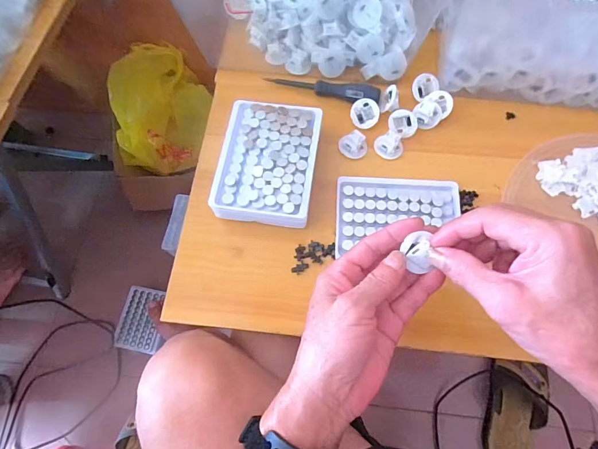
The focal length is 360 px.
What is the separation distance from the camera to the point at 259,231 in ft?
1.252

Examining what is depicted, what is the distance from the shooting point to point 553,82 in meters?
0.393

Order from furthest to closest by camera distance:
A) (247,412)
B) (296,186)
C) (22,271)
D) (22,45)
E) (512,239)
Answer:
1. (22,271)
2. (22,45)
3. (296,186)
4. (247,412)
5. (512,239)

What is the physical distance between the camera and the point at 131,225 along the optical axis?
1.006m

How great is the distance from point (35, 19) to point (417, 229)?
541 mm

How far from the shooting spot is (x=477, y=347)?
34.0cm

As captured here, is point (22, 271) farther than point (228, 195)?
Yes

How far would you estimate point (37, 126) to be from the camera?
0.926 metres

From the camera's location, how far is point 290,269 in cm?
36.9

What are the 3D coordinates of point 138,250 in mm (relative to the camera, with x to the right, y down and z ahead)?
(-456, 73, 1035)

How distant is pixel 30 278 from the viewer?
76.8cm

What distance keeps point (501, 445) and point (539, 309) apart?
0.646m

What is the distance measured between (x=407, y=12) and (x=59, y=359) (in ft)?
3.026

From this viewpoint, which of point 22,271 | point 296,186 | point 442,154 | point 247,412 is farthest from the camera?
point 22,271

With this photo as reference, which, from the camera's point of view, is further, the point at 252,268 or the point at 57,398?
the point at 57,398

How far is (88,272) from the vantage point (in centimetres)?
89.1

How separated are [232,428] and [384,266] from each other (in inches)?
6.50

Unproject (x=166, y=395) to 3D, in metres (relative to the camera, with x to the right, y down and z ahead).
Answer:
(-0.099, 0.128, 0.273)

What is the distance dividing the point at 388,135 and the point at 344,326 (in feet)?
0.785

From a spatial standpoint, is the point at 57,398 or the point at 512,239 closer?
the point at 512,239

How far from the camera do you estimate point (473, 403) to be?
77.3 centimetres

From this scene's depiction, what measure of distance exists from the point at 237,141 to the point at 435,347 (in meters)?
0.282

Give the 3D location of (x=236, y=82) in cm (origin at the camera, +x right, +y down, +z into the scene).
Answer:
(-7.5, -17.2, 44.1)
